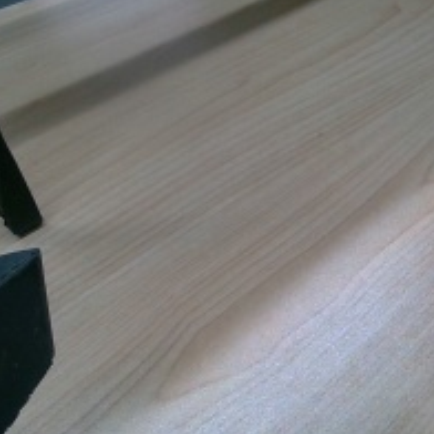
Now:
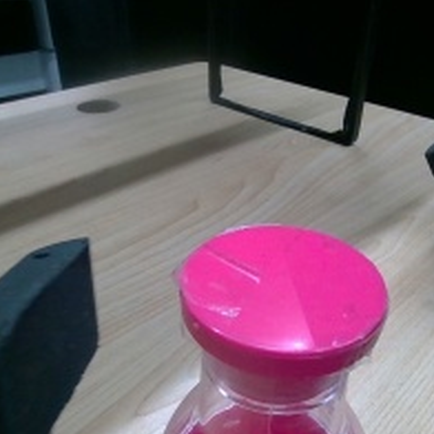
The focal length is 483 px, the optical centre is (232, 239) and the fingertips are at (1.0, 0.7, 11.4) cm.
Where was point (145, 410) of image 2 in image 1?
out of view
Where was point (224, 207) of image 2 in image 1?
[432, 6]
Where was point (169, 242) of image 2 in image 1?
[384, 42]
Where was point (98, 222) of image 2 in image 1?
[295, 35]
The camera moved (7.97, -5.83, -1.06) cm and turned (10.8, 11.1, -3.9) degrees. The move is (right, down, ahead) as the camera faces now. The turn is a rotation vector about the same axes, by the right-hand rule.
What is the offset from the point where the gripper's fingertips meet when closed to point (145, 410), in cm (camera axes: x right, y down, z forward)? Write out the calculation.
In image 1: out of view, so can't triangulate
Depth by eye ≈ 21.1 cm
Right of the camera = (x − centre x) × depth / focal length = (145 − 232) × 21.1 / 483 = -3.8 cm
Down from the camera = (y − centre y) × depth / focal length = (410 − 239) × 21.1 / 483 = 7.5 cm
Offset = (right, down, depth) − fingertips = (-3.8, 7.5, 21.1) − (1.0, 0.7, 11.4) = (-4.8, 6.8, 9.7) cm
Between the fingers? no
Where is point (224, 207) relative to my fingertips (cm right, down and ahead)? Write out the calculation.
In image 1: (432, 6)
Lens distortion: small
With the camera's turn undone = (432, 6) rotated by (-10.8, -11.1, 3.9) degrees = (331, 129)
Shift in x = 331 − 224 = 107 px
Pixels from centre = 331 − 232 = 99 px
Depth = (focal length × move right − pixels from centre × move ahead) / shift = (483 × 7.97 − 99 × (-1.06)) / 107 = (3849.51 − (-104.94)) / 107 = 3954.45 / 107 = 37.0 cm
Right of the camera = (x − centre x) × depth / focal length = (224 − 232) × 37.0 / 483 = -0.6 cm
Down from the camera = (y − centre y) × depth / focal length = (207 − 239) × 37.0 / 483 = -2.5 cm
Offset = (right, down, depth) − fingertips = (-0.6, -2.5, 37.0) − (1.0, 0.7, 11.4) = (-1.6, -3.2, 25.6) cm
Between the fingers? no
